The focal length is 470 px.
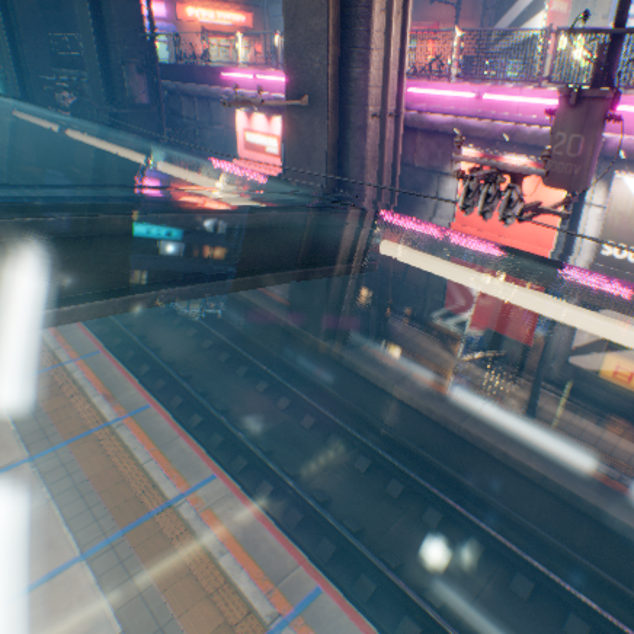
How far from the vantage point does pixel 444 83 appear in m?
11.2

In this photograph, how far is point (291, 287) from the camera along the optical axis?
1409 centimetres

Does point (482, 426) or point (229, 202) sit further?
point (482, 426)

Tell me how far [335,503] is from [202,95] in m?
16.5

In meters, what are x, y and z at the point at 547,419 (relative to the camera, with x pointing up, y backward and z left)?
(-2.37, -10.58, -5.42)

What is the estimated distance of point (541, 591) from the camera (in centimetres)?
855

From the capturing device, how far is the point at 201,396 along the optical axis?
515 inches

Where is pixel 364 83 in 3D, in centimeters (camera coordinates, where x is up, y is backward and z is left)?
(533, -1006, -109)

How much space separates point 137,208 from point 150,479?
9.01m

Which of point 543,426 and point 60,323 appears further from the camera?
point 543,426

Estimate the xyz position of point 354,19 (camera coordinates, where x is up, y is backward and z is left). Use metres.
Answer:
(6.52, -9.57, -0.82)

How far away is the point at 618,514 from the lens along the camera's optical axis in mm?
8381

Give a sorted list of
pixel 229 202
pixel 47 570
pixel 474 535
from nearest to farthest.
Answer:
pixel 229 202 < pixel 47 570 < pixel 474 535

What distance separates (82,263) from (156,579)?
7.75 m

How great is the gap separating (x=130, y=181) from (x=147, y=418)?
1458 centimetres

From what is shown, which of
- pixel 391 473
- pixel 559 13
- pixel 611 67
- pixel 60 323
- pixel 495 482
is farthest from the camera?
pixel 559 13

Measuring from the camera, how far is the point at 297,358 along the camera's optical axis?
14.6 metres

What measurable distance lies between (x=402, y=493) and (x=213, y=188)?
8.97 m

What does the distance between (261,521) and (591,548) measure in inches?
246

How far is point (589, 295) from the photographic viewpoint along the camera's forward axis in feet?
5.49

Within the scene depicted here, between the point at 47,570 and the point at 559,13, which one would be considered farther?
the point at 559,13

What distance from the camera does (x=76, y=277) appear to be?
155 cm

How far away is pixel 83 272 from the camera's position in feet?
5.11
